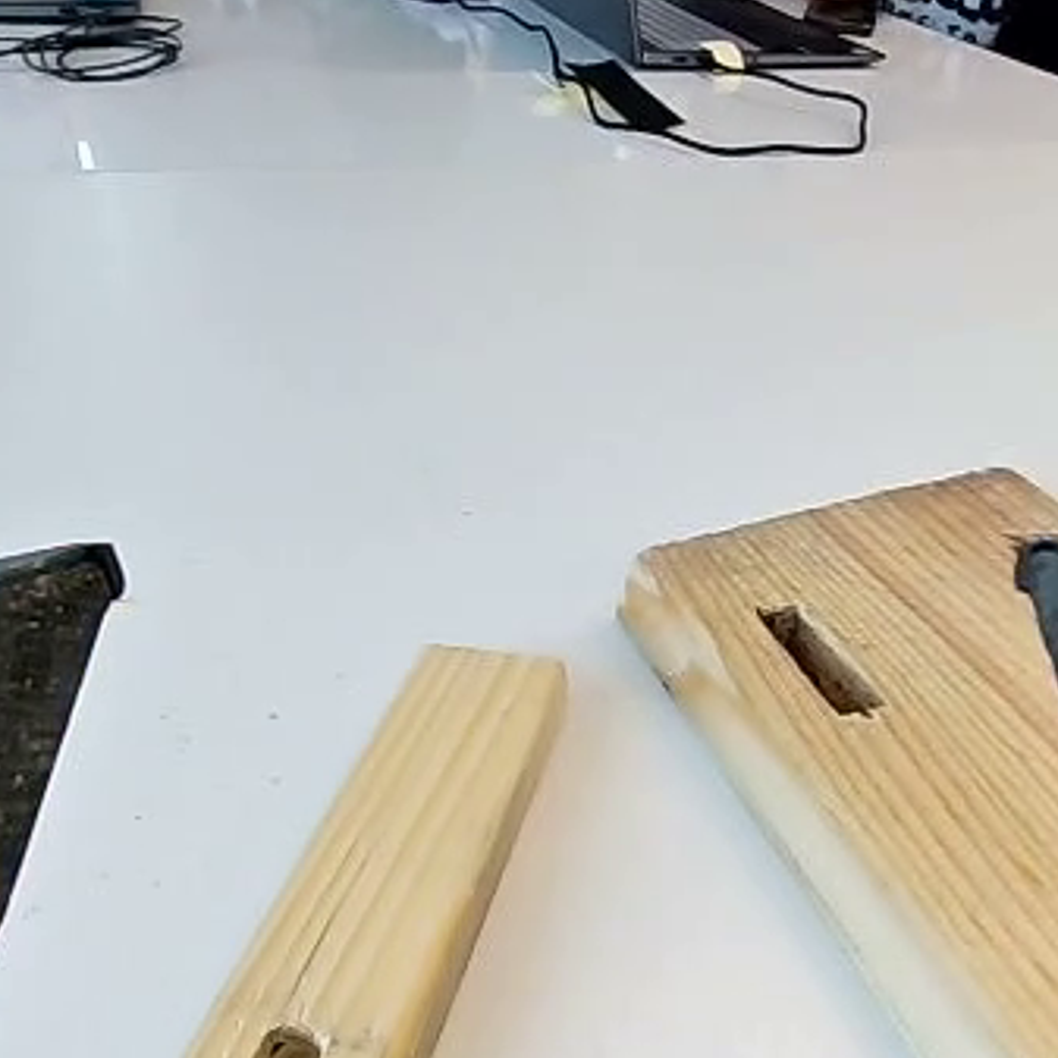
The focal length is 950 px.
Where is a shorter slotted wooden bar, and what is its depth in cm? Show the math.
Location: (375, 930)
Edge pixels: (281, 896), (453, 994)
Apparent span = √((453 − 281)² + (994 − 896)²) = 198 px
Physical span ≈ 3.6 cm
Distance from the camera = focal length × physical span / apparent span = 950 × 3.6 / 198 = 17.3 cm
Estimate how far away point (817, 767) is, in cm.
19.7
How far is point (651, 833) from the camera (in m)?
0.208
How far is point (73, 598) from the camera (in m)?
0.089
